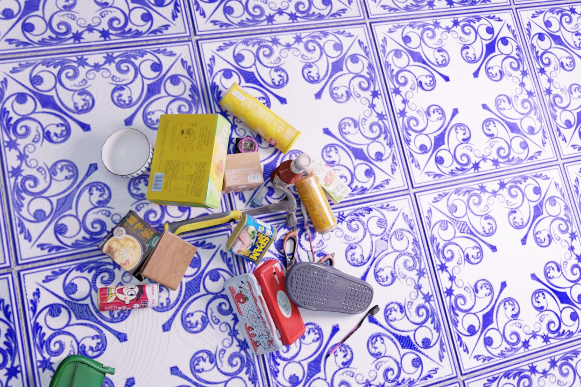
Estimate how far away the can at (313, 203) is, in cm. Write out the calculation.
Endpoints: (303, 176), (328, 231)
True size ≈ 15.1 cm
Size in the image = sqrt((328 - 303)^2 + (231 - 176)^2) = 60 px
Focal length ≈ 490 px
Distance from the camera = focal length * true size / size in the image = 490 * 15.1 / 60 = 123.3 cm
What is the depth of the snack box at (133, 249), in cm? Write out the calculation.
Endpoints: (100, 242), (143, 279)
True size ≈ 13.1 cm
Size in the image = sqrt((143 - 100)^2 + (279 - 242)^2) = 57 px
Distance from the camera = focal length * true size / size in the image = 490 * 13.1 / 57 = 112.6 cm
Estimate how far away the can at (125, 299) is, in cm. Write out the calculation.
Endpoints: (97, 299), (158, 295)
True size ≈ 13.6 cm
Size in the image = sqrt((158 - 97)^2 + (299 - 295)^2) = 61 px
Distance from the camera = focal length * true size / size in the image = 490 * 13.6 / 61 = 109.2 cm
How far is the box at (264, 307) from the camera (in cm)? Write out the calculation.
Endpoints: (246, 273), (278, 350)
True size ≈ 19.5 cm
Size in the image = sqrt((278 - 246)^2 + (350 - 273)^2) = 83 px
Distance from the camera = focal length * true size / size in the image = 490 * 19.5 / 83 = 115.1 cm
